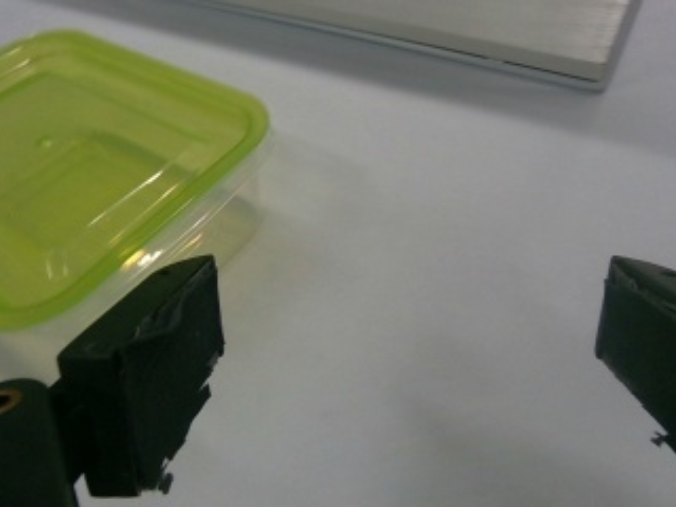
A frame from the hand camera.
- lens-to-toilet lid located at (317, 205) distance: Not in view
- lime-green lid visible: True
